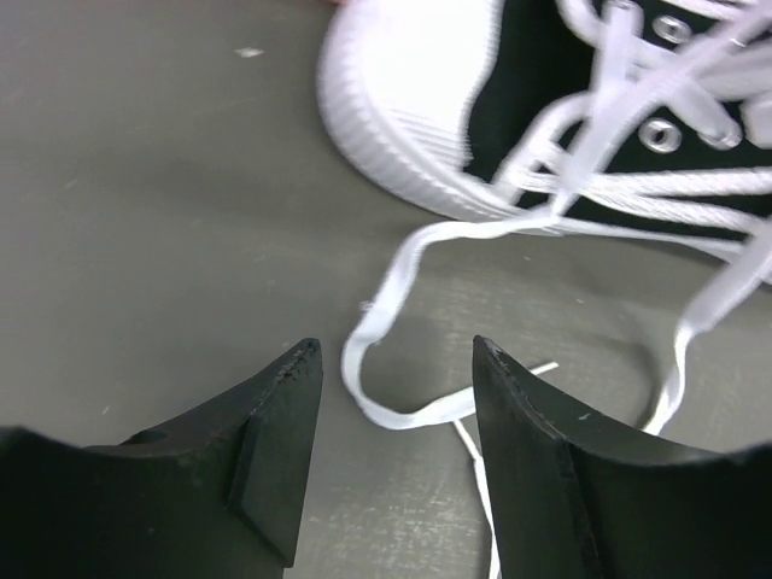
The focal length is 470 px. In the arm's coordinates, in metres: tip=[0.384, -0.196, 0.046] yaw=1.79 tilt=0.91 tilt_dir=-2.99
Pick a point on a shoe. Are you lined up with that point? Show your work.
Shoe: at (615, 117)
Where the gripper would land, going straight down: (389, 344)
Offset right in the image ≈ 0.061 m
Offset up in the image ≈ 0.066 m
Image right, in the arm's axes = (cos(yaw), sin(yaw)) = (cos(1.79), sin(1.79)) = (-0.217, 0.976)
Image up, in the arm's axes = (-sin(yaw), cos(yaw)) = (-0.976, -0.217)
Move = offset right × image right + offset up × image up = 0.061 × (-0.217, 0.976) + 0.066 × (-0.976, -0.217) = (-0.078, 0.045) m
Target = tip + move = (0.384, -0.196) + (-0.078, 0.045) = (0.306, -0.151) m
Distance to move = √((-0.078)² + 0.045²) = 0.090 m
Lined up (within 0.02 m)? 0.090 ≥ 0.02, so no
